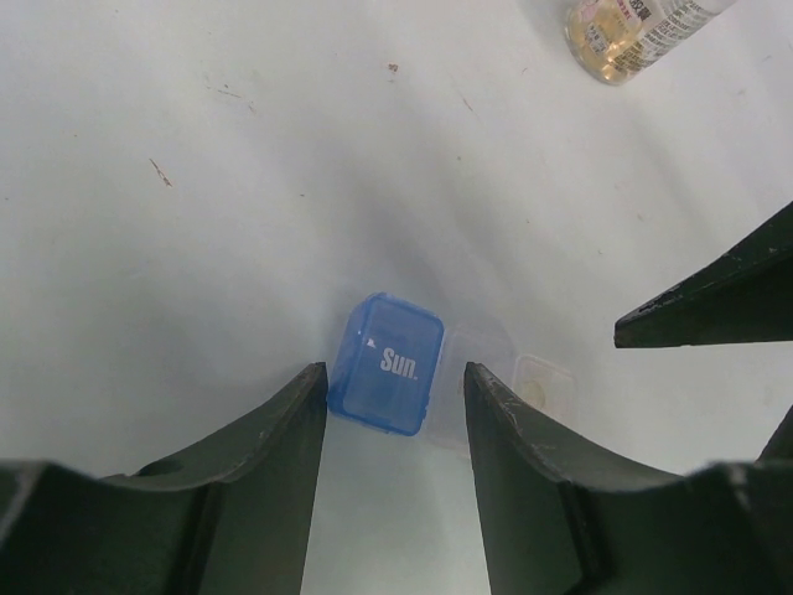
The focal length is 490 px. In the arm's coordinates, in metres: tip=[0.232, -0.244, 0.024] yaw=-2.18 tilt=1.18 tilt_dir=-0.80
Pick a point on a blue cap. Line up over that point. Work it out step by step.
Blue cap: at (389, 352)
Spot straight below the gripper: (394, 358)
Error right in the picture ≈ -0.003 m
Error up in the picture ≈ 0.001 m
Picture right, in the arm's axes = (cos(yaw), sin(yaw)) = (cos(-2.18), sin(-2.18)) = (-0.572, -0.820)
Picture up, in the arm's axes = (-sin(yaw), cos(yaw)) = (0.820, -0.572)
Move = error right × picture right + error up × picture up = -0.003 × (-0.572, -0.820) + 0.001 × (0.820, -0.572) = (0.003, 0.002) m
New position = tip + move = (0.232, -0.244) + (0.003, 0.002) = (0.235, -0.242) m
Distance to move = √(0.003² + 0.002²) = 0.004 m
Already lined up (within 0.02 m)? 0.004 < 0.02, so yes
